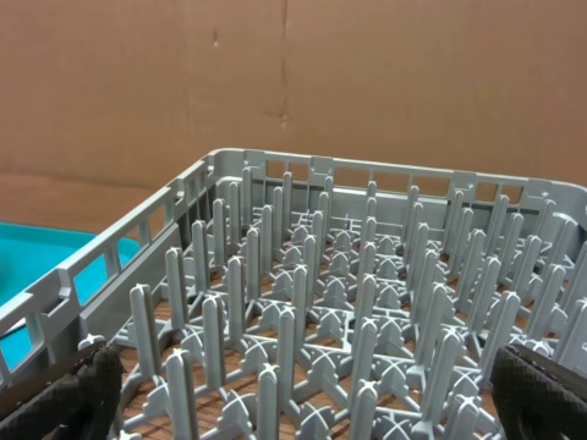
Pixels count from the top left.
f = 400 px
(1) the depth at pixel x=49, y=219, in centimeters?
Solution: approx. 56.7 cm
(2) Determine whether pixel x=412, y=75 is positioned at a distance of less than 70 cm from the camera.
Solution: yes
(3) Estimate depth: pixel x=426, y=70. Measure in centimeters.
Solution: approx. 51.8 cm
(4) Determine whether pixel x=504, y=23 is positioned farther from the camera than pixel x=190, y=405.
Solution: yes
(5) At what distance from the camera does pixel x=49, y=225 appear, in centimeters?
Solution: approx. 54.8 cm
